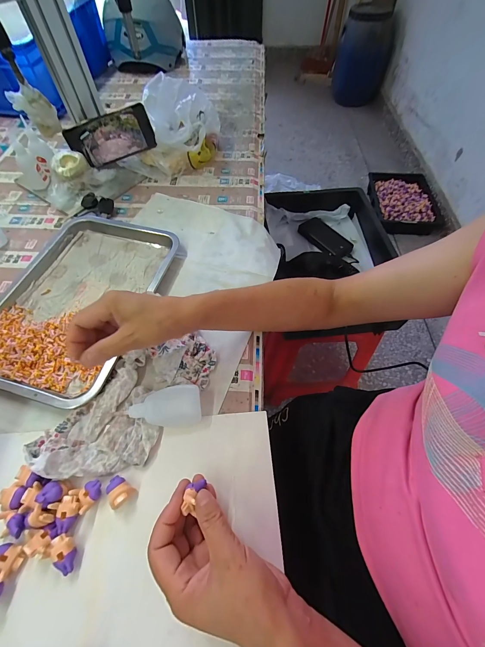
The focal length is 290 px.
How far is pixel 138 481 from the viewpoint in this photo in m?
0.310

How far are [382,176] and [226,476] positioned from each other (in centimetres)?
181.0

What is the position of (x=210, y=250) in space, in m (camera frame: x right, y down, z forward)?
(-0.055, -0.125, 0.491)

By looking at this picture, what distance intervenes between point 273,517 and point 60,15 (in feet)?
2.594

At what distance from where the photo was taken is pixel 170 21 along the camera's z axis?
81.6 cm

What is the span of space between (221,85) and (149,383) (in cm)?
88.2

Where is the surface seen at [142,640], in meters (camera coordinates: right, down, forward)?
(-0.086, 0.273, 0.247)

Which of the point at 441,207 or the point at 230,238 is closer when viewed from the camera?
the point at 230,238

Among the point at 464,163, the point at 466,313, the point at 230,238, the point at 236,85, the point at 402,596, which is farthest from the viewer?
the point at 464,163

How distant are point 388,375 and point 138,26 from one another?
1.344 meters

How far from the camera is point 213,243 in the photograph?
0.505m

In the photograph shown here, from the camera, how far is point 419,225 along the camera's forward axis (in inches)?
55.82

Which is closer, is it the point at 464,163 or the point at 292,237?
the point at 292,237

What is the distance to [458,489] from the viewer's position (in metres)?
0.217

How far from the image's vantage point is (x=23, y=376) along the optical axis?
363mm

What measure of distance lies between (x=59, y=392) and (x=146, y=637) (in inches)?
10.19

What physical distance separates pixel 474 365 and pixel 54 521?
405 mm

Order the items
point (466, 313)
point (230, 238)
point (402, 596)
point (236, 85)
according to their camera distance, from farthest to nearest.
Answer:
point (236, 85), point (230, 238), point (402, 596), point (466, 313)

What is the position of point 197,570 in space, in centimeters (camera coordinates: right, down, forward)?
(-3.8, 20.6, 23.9)

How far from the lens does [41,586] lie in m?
0.266

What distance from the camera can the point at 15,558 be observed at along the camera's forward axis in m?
0.268

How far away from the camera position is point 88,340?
0.308m

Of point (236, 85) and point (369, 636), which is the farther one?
point (236, 85)
